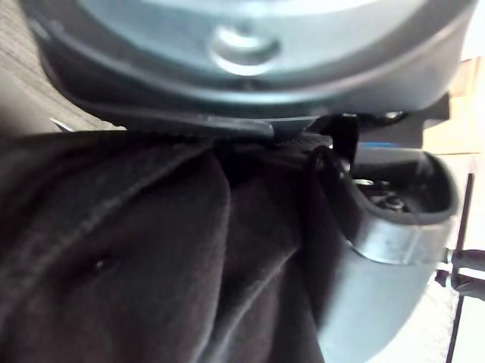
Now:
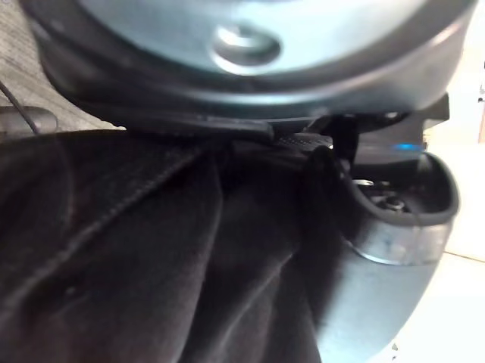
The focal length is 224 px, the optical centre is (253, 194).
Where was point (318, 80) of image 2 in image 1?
moved
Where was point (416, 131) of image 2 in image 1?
on the gripper
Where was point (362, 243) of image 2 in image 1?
moved
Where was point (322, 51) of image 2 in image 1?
moved
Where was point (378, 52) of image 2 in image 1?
moved
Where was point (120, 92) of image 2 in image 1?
on the gripper
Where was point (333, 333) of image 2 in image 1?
moved
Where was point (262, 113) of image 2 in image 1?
on the gripper
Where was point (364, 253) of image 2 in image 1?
moved
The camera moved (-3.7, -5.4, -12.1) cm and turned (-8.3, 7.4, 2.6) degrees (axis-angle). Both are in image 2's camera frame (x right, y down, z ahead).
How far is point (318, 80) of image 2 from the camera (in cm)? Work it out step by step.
Match in image 1: it moved, so can't triangulate
Depth ≈ 4.9 cm
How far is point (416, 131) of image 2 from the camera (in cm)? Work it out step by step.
Match in image 1: it moves with the camera, so can't triangulate
Depth ≈ 5.9 cm
